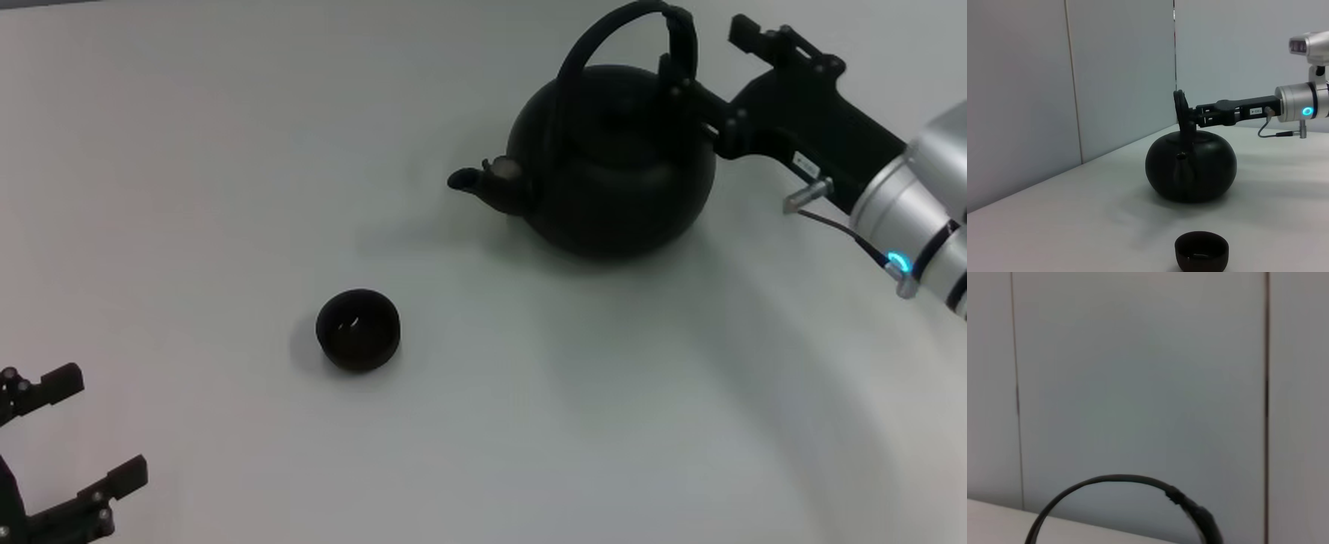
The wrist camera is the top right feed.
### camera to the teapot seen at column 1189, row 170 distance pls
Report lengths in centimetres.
approx. 44.4 centimetres

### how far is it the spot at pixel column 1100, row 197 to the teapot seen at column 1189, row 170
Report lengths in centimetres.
approx. 16.2 centimetres

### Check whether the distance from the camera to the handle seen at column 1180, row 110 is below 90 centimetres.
yes

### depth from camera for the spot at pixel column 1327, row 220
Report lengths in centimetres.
approx. 42.2 centimetres

